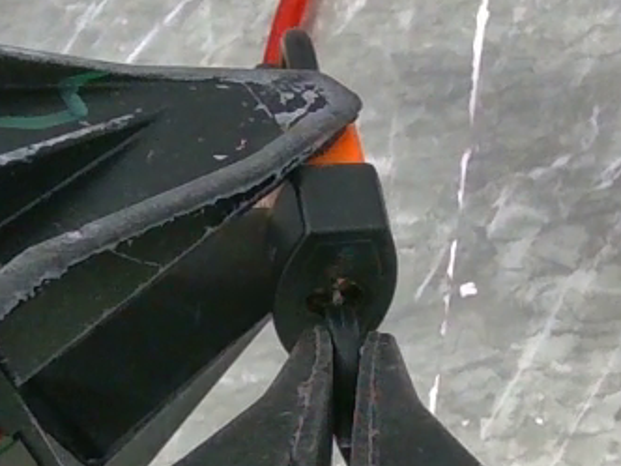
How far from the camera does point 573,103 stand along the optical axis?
0.337 meters

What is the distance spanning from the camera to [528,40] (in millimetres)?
354

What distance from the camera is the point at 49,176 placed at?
13.6 cm

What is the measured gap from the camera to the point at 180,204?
13.1cm

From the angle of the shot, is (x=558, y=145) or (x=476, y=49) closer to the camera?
(x=558, y=145)

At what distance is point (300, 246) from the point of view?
0.145m

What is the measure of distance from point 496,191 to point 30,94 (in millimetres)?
230

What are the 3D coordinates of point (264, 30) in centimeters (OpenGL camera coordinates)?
(-2.2, 10.2, -41.5)

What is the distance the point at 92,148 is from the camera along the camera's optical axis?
14.0 centimetres

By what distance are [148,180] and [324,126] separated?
0.109ft

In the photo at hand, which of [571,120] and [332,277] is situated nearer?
[332,277]

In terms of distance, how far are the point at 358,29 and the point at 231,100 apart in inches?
10.05

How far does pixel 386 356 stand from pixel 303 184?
4.0 cm

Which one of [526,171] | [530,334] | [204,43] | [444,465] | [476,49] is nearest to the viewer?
[444,465]

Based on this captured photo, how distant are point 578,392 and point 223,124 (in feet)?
0.691

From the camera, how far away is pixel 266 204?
0.171m

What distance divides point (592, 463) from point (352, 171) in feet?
0.641

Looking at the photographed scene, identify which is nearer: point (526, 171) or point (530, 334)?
point (530, 334)

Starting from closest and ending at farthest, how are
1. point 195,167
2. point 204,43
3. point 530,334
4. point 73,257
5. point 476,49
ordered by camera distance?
point 73,257 → point 195,167 → point 530,334 → point 476,49 → point 204,43

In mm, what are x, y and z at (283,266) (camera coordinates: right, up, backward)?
(-5, -6, -150)

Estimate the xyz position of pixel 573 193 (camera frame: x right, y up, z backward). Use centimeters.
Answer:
(10.8, 1.6, -32.6)

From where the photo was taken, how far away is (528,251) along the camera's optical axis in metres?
0.327

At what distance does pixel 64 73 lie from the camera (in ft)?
0.492
